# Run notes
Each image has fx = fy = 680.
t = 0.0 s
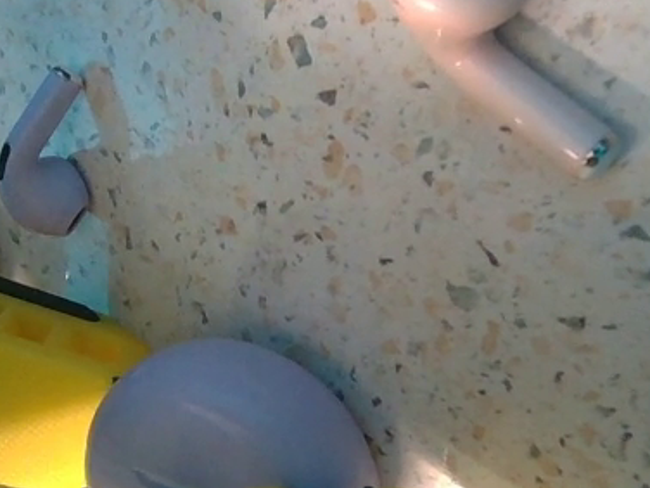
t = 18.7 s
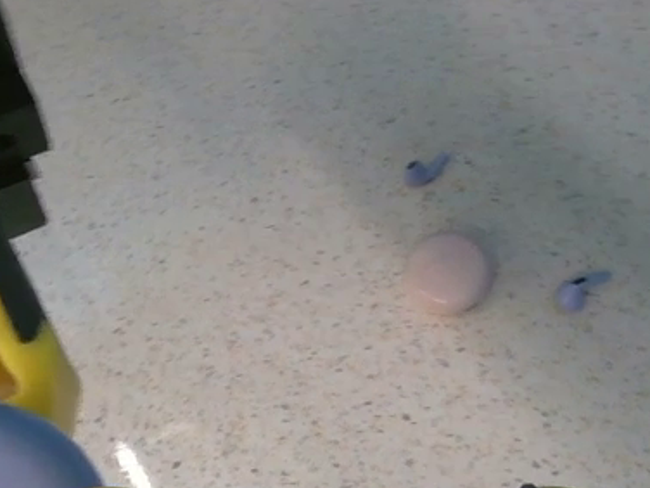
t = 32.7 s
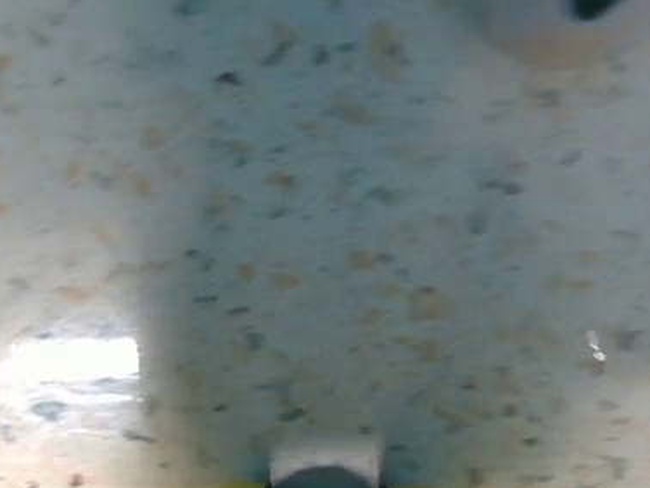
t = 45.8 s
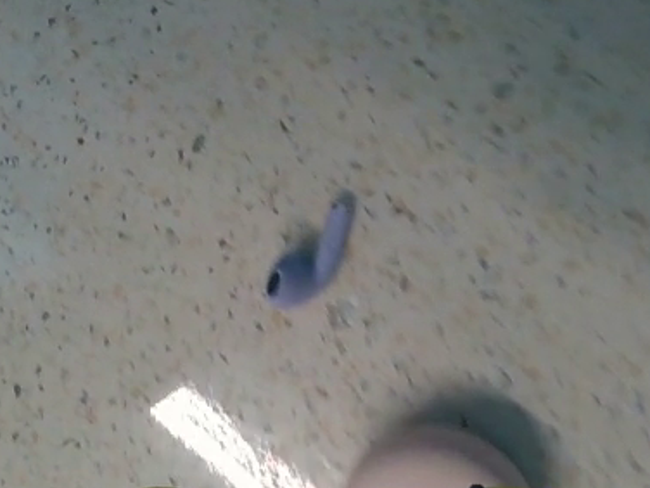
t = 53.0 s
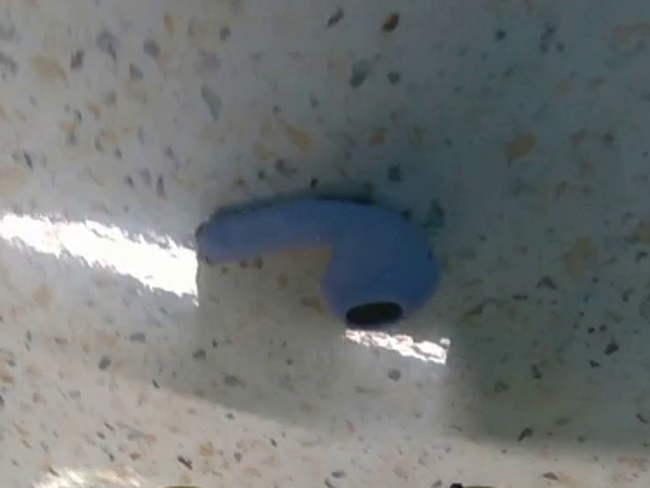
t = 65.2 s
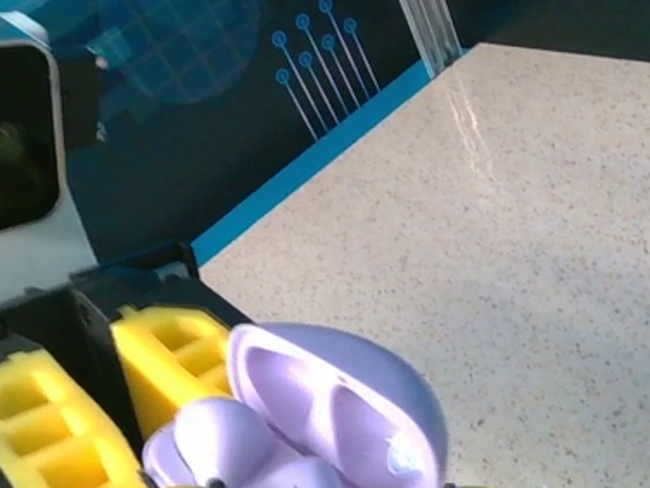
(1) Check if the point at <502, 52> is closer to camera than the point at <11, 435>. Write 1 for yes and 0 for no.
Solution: 0
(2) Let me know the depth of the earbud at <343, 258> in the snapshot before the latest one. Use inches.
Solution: Somewhere near 3.6 inches.
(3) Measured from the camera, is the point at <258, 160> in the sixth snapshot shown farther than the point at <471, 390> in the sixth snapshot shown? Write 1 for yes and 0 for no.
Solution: 1
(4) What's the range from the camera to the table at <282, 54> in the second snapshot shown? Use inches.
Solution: Close to 19.9 inches.
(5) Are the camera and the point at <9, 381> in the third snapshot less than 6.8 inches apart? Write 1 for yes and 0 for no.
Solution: 1
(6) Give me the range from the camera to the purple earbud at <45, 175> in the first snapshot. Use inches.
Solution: Roughly 5.0 inches from the viewpoint.
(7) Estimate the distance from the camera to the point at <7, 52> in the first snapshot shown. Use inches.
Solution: Roughly 5.5 inches.
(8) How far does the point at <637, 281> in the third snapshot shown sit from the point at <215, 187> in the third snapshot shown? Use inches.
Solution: Roughly 2.0 inches.
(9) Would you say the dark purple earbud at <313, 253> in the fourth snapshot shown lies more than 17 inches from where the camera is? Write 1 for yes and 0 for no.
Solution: 0
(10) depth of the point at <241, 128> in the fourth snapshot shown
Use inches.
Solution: I'd estimate 7.6 inches.
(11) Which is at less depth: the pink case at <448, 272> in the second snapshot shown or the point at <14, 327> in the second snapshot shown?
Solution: That's the point at <14, 327> in the second snapshot shown.
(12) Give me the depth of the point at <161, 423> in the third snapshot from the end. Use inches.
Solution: I'd estimate 8.1 inches.
